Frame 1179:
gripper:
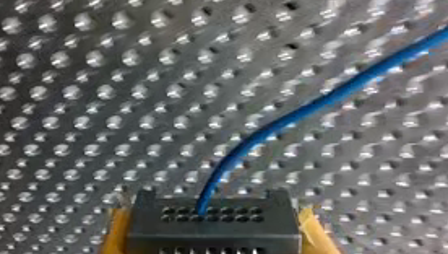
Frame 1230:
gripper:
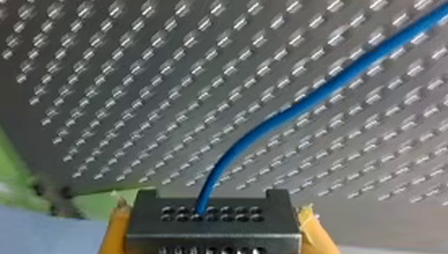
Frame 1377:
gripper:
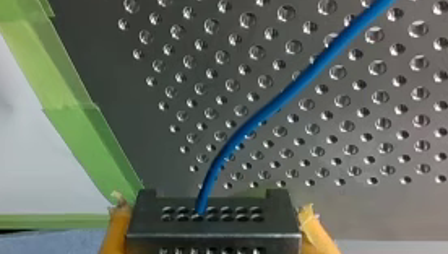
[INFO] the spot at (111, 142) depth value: 354 mm
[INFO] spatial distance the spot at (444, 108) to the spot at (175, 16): 155 mm
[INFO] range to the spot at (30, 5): 281 mm
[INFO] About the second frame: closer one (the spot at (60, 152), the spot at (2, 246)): the spot at (60, 152)
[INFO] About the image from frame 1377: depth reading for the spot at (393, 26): 247 mm
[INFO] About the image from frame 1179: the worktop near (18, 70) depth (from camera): 266 mm
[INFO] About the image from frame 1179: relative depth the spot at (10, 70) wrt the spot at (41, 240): -80 mm
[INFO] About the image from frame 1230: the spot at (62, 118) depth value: 357 mm
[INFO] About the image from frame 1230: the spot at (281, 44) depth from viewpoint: 273 mm
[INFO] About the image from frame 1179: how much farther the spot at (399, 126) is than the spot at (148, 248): 141 mm
